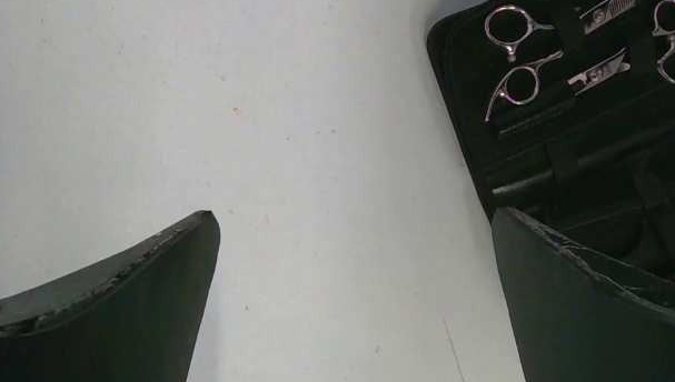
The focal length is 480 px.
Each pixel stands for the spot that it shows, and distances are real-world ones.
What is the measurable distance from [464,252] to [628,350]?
22.4 cm

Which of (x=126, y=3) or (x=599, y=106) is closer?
(x=126, y=3)

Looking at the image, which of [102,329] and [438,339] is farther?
[438,339]

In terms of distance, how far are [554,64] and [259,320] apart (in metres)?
0.23

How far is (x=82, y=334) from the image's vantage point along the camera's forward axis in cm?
8.0

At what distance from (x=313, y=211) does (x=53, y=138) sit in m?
0.14

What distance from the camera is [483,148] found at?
0.28 metres

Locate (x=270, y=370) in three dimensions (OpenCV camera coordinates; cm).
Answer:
(-3.7, 10.2, 28.0)

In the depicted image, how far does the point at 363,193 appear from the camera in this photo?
0.28 m

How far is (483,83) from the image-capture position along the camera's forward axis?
27.4 cm

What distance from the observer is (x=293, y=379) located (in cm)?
28.3

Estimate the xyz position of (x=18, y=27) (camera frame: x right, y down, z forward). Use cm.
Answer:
(-15.5, -8.0, 23.3)

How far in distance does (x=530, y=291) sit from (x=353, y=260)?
170mm

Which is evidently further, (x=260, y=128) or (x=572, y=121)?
(x=572, y=121)

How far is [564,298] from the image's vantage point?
0.10m

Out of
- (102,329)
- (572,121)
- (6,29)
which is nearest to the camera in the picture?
(102,329)

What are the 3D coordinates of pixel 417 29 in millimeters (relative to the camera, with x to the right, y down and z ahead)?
(47, -94, 271)

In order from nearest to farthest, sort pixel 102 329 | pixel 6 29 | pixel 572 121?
pixel 102 329, pixel 6 29, pixel 572 121

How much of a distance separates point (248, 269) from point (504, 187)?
158 mm

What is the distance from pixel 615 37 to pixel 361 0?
161 mm

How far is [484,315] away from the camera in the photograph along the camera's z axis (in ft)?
0.99

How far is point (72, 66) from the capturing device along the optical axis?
9.45 inches

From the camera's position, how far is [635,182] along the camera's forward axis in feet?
0.98
